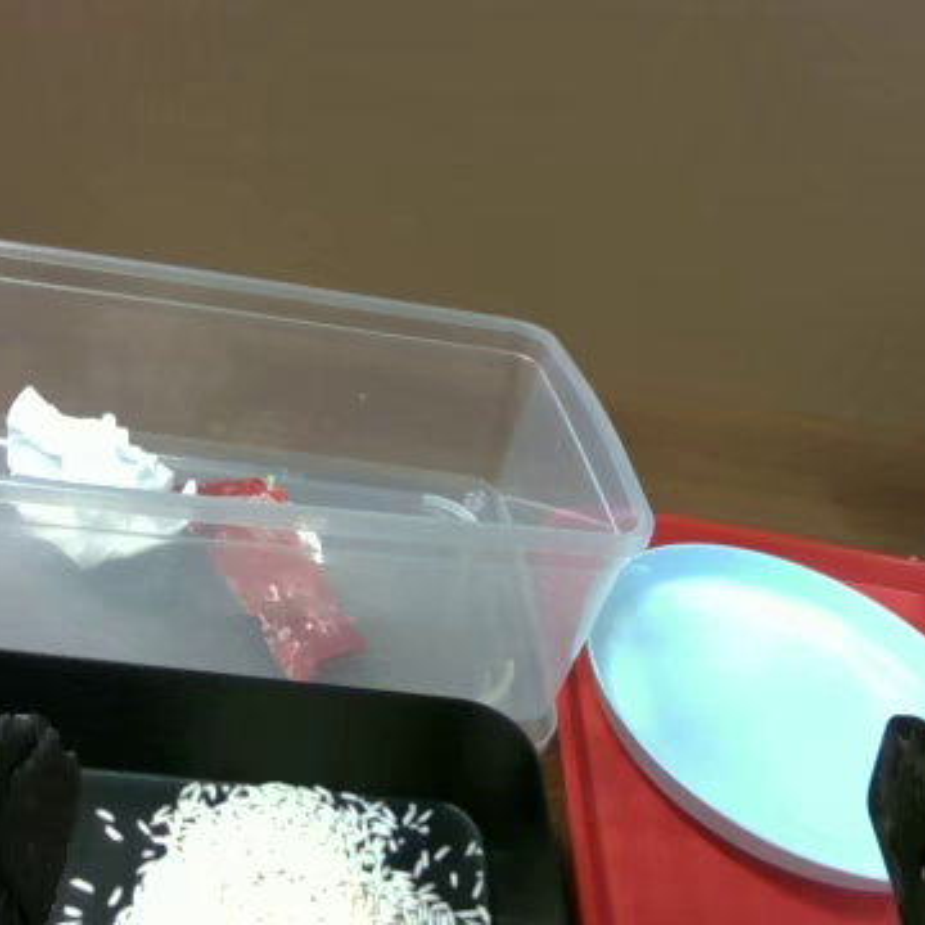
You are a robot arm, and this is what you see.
Please report the left/right offset of the red sachet from the gripper. Give it in m. Roughly is fine. Approximately 0.06 m to the left.
In this picture, how far from the camera is the red sachet? Give it in m. Roughly is fine. Somewhere near 0.25 m.
